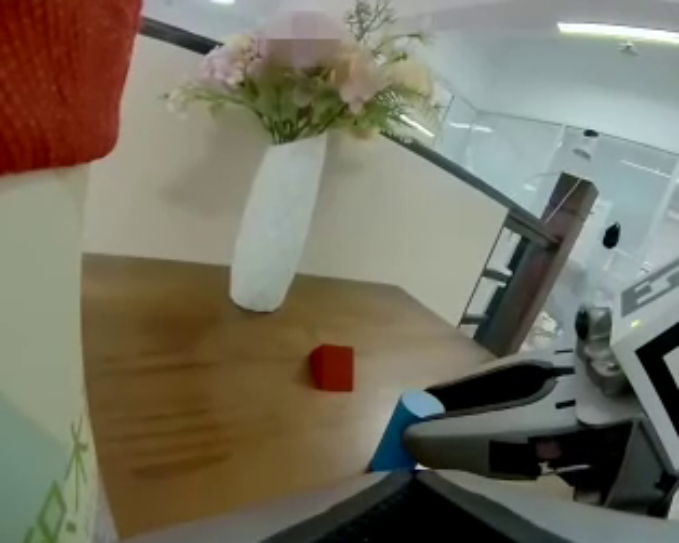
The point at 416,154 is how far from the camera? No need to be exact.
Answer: approximately 56 centimeters
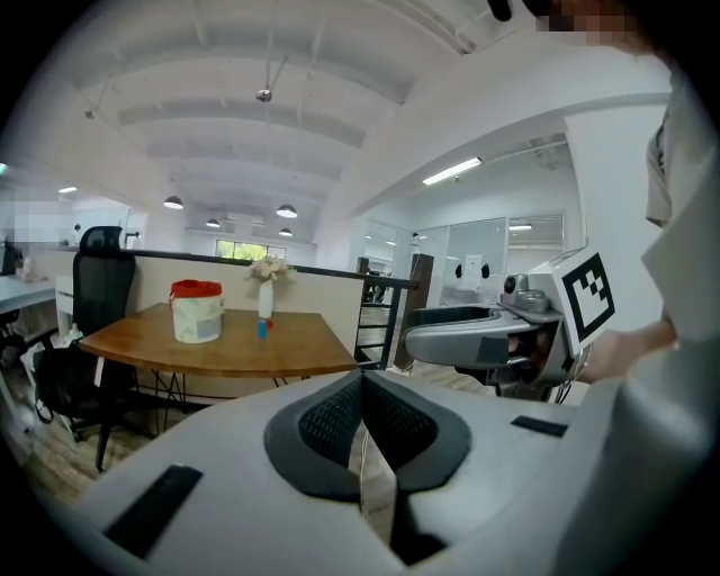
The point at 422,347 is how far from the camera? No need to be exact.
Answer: approximately 12 centimeters
